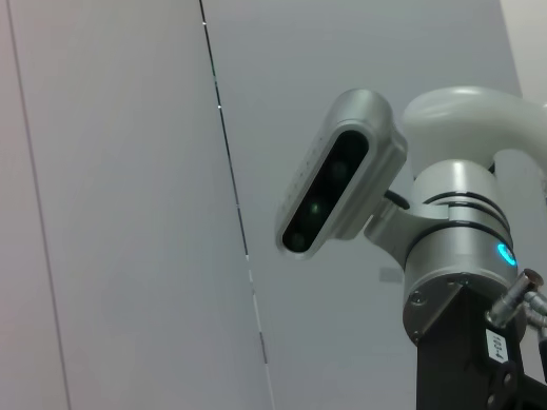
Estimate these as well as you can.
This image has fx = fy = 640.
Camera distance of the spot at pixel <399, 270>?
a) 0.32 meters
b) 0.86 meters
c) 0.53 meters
b
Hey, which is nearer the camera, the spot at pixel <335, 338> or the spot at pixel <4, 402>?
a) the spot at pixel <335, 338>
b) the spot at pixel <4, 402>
b
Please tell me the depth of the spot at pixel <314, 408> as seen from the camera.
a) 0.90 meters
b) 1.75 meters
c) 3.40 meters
a
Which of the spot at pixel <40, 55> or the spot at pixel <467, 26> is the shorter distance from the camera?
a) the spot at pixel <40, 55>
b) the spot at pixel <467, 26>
a
